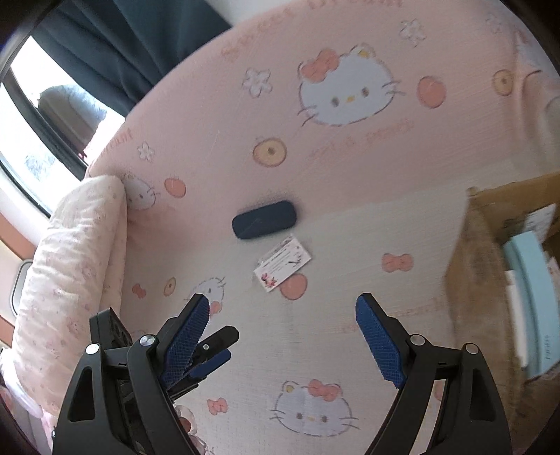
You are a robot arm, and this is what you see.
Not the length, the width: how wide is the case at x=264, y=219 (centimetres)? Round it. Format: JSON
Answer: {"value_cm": 7}
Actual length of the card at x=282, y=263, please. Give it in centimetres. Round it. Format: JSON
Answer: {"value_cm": 11}
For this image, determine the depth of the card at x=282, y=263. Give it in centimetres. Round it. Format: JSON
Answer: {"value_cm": 43}
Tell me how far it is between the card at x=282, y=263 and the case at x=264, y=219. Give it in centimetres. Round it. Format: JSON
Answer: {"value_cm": 11}
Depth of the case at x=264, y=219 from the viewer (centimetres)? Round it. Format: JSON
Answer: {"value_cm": 47}
